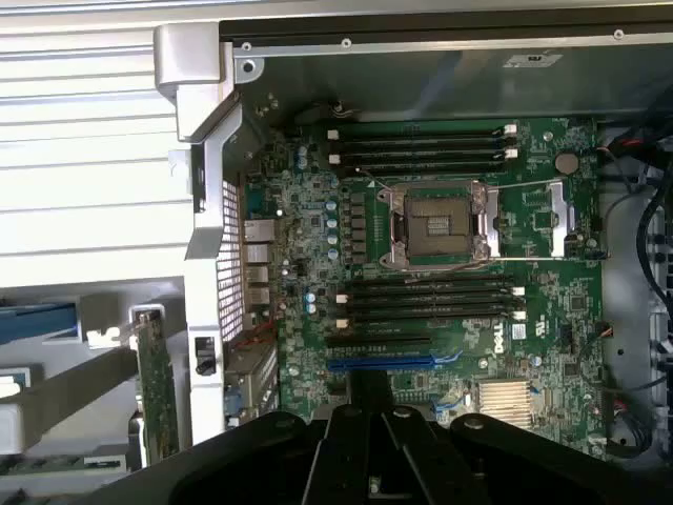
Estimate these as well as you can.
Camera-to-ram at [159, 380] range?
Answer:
32.7 cm
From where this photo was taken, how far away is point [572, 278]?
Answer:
35.7 cm
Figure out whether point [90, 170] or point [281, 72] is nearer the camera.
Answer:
point [281, 72]
